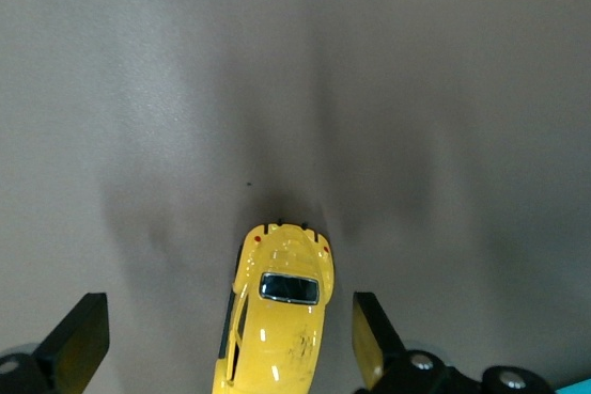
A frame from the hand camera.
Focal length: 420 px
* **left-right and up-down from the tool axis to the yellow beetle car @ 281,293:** Right: 0.020 m; up: 0.000 m.
